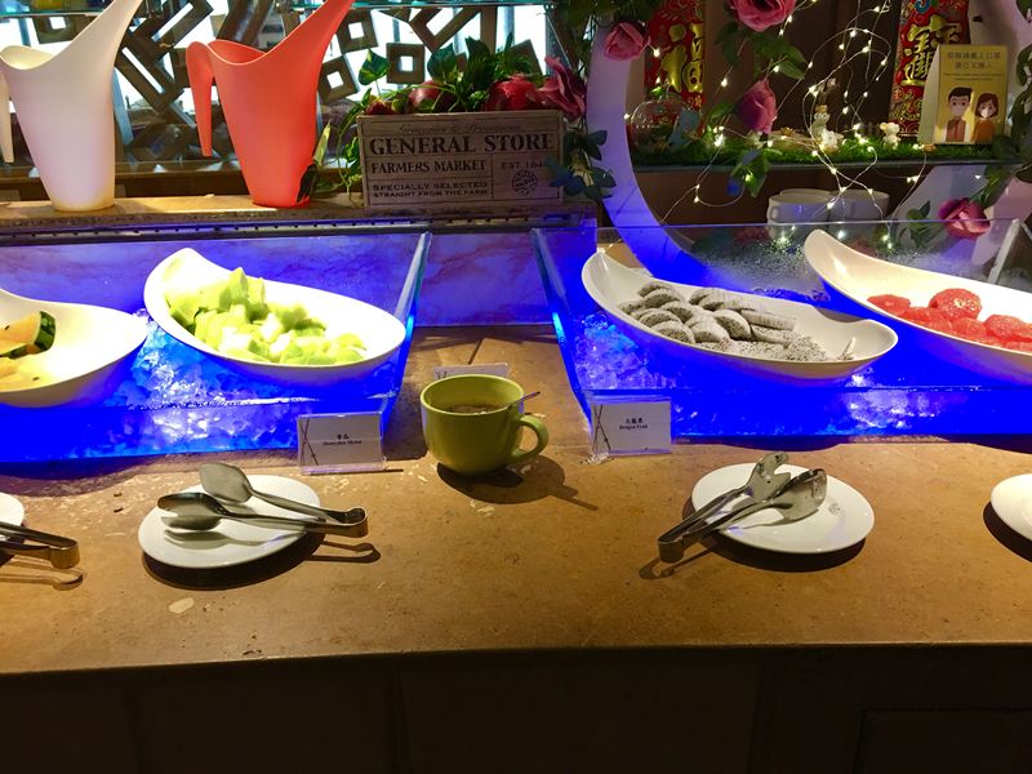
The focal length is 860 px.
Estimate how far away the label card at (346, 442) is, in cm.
95.3
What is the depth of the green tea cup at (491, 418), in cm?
95.4
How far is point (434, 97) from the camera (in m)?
1.455
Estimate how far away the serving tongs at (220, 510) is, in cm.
81.1
